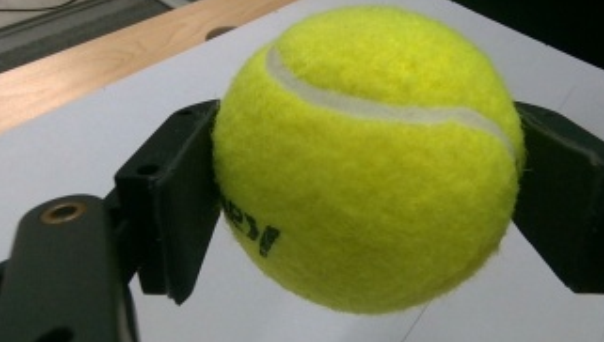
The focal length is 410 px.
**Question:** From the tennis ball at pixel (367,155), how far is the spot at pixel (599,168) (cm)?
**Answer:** 4.5

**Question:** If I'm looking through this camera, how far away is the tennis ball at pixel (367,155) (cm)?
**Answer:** 7.2

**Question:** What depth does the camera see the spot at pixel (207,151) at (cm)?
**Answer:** 9.9

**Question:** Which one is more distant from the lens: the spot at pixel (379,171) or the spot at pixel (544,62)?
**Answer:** spot at pixel (544,62)

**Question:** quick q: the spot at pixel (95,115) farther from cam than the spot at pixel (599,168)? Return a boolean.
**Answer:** true

